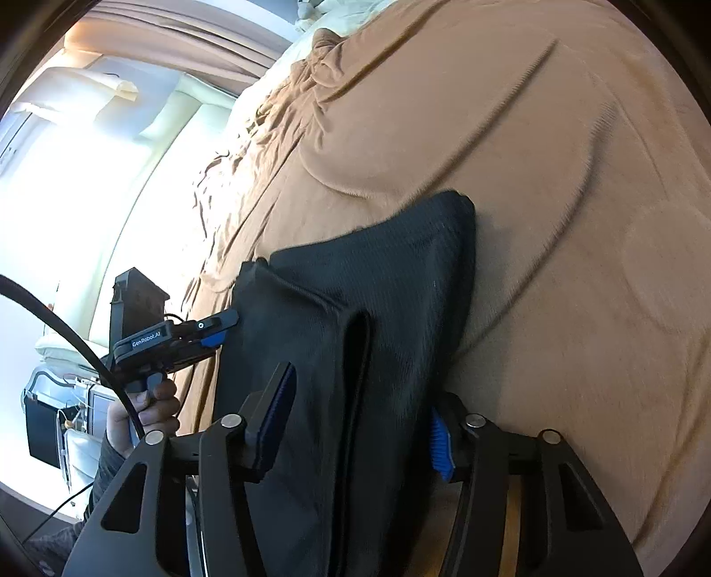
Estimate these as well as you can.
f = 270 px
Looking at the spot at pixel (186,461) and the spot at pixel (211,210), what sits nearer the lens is the spot at pixel (186,461).
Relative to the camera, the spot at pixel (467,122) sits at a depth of 126 mm.
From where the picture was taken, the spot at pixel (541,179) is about 88 mm away.
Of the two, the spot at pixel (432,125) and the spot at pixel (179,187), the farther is the spot at pixel (179,187).
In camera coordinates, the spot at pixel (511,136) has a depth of 103 mm.
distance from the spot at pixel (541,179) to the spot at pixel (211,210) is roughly 950 mm
